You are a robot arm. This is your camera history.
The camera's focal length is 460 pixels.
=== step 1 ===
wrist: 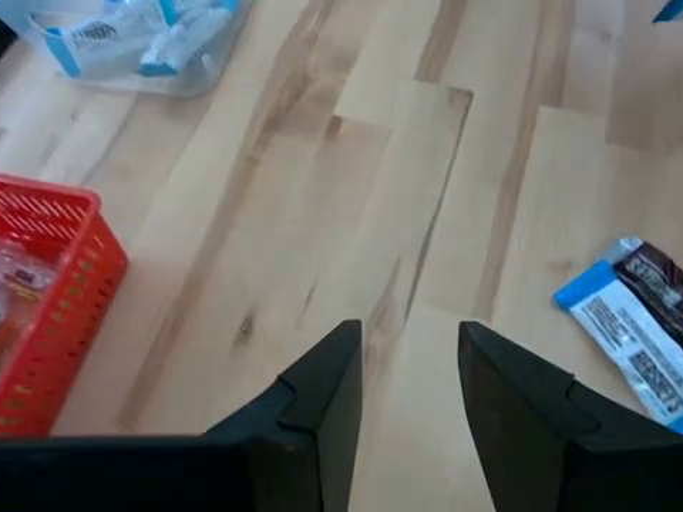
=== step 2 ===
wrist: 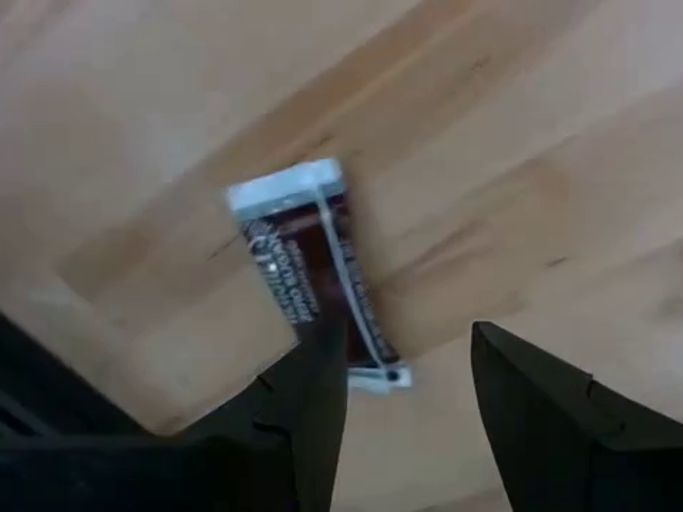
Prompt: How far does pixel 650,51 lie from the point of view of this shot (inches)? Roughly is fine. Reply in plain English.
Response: 4 inches from the camera.

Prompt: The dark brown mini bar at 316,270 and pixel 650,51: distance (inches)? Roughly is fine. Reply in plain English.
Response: I'd say 4 inches.

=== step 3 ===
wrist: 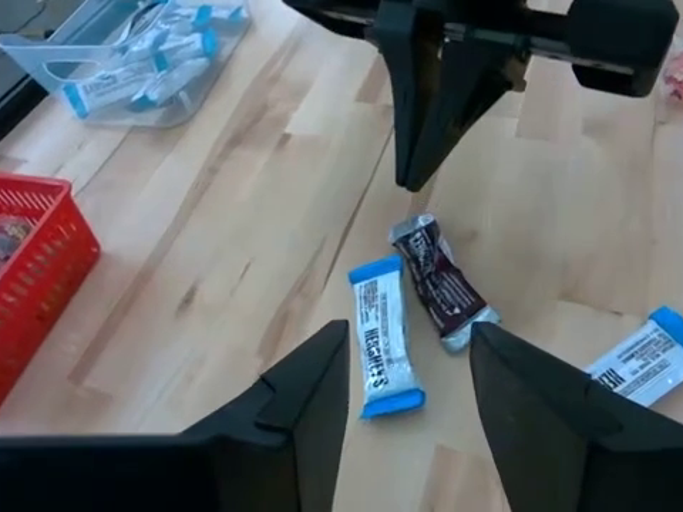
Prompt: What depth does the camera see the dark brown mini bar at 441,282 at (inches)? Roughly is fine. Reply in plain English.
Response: Depth: 10 inches.

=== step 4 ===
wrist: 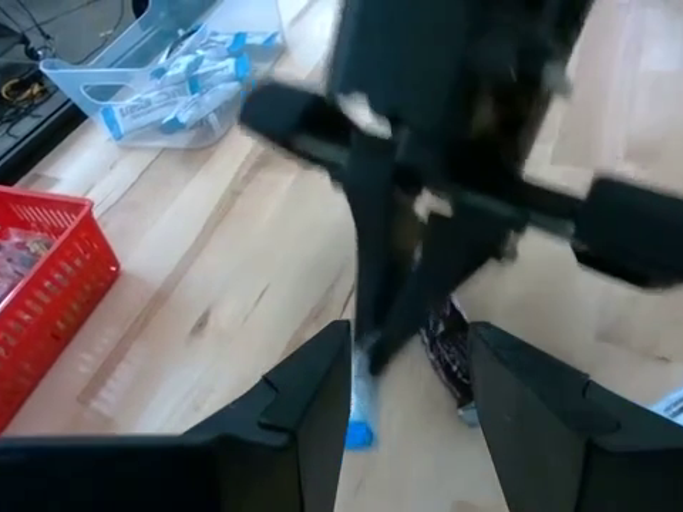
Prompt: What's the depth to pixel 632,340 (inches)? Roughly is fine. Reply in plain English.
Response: The camera is 8 inches from pixel 632,340.

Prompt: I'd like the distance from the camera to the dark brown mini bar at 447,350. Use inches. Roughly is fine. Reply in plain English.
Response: 9 inches.

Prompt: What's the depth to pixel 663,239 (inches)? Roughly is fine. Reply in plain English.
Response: Estimated at 5 inches.

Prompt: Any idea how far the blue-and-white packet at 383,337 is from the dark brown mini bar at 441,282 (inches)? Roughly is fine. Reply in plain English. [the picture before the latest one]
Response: I'd say 2 inches.

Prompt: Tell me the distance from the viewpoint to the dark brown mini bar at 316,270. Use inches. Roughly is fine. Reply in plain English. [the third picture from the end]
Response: It's 5 inches away.

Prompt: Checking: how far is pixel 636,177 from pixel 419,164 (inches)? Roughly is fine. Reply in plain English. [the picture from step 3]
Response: Approximately 6 inches.

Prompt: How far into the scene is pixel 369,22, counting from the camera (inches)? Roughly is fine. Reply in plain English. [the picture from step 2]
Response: 4 inches, roughly.

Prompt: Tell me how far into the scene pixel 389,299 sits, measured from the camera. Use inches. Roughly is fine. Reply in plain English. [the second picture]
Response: Estimated at 6 inches.

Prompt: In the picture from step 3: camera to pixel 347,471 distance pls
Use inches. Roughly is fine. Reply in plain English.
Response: Maybe 9 inches.

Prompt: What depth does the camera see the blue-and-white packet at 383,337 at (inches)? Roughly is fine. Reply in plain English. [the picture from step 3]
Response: Around 9 inches.

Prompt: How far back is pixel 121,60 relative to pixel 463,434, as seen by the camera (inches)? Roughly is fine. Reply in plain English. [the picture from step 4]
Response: That's about 11 inches.

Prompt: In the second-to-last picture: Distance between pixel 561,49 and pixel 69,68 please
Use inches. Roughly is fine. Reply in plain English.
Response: Best guess: 15 inches.

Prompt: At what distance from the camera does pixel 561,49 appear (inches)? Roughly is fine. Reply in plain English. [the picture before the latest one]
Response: Its depth is about 8 inches.

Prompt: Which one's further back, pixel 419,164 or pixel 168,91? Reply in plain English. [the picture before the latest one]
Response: That's pixel 168,91.

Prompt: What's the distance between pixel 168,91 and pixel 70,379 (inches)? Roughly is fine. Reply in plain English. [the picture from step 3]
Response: About 9 inches.

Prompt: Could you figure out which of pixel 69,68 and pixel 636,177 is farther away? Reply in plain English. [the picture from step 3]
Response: Pixel 69,68 sits farther back.

